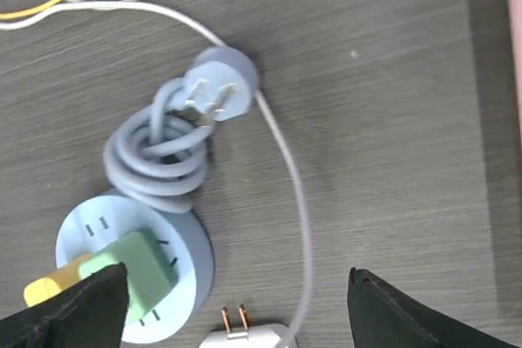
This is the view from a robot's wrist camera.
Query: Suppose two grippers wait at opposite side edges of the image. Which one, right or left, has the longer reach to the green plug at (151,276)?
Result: right
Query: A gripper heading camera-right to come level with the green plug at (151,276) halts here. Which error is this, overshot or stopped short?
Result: overshot
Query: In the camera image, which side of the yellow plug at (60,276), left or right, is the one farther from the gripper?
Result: left
